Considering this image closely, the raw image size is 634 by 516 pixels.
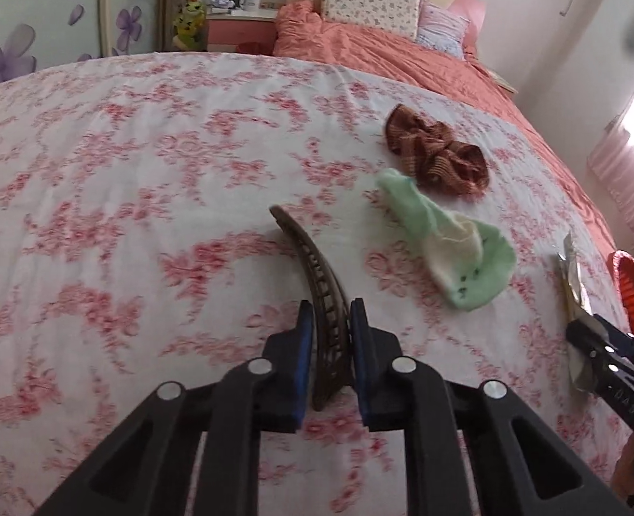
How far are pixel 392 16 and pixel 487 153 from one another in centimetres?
185.1

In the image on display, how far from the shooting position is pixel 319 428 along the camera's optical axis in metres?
0.12

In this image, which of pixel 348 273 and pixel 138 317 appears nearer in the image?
pixel 138 317

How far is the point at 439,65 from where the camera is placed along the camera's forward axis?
4.522ft

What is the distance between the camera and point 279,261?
0.16 metres

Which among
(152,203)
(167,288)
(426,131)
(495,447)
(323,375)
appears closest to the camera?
(495,447)

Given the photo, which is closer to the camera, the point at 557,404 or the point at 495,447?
the point at 495,447

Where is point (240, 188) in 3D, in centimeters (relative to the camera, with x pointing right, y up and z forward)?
(-4.9, 4.4, 18.1)

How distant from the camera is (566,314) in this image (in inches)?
7.29

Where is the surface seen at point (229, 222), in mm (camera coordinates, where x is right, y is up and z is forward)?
(-51, 20, 165)

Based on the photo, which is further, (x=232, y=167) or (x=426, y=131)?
(x=426, y=131)

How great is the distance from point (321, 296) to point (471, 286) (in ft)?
0.34

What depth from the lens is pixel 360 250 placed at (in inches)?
6.87

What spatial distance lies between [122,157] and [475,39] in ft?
8.60

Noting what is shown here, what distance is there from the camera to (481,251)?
16.6cm

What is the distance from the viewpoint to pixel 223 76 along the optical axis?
26.0cm

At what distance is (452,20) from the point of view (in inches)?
58.69

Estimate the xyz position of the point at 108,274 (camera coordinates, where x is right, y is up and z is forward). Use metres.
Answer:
(-0.112, -0.010, 0.130)

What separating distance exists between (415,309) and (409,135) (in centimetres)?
14.1

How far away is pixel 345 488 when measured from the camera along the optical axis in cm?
10.2

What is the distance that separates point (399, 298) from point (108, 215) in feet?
0.59

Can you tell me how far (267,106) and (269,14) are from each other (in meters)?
1.79

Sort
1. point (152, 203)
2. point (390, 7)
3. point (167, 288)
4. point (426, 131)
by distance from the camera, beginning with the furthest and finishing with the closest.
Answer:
1. point (390, 7)
2. point (426, 131)
3. point (152, 203)
4. point (167, 288)
